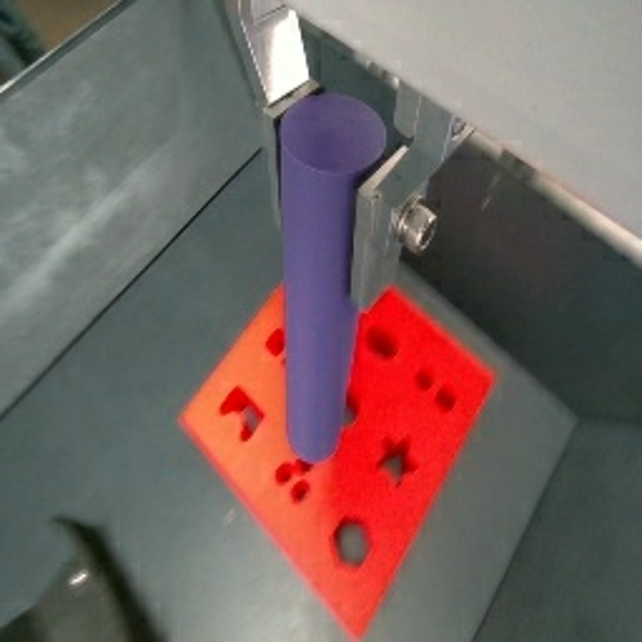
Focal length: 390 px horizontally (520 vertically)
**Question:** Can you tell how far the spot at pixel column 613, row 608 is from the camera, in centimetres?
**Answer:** Around 30.5cm.

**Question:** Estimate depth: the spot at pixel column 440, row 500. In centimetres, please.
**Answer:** The spot at pixel column 440, row 500 sits about 40.4cm away.

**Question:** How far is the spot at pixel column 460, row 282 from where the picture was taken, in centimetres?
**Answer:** That's 45.9cm.

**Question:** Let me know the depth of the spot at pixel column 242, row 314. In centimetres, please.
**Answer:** Roughly 49.6cm from the viewpoint.

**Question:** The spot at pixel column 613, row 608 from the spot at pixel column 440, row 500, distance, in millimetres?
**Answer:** Estimated: 147mm.

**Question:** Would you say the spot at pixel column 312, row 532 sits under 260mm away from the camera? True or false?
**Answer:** false

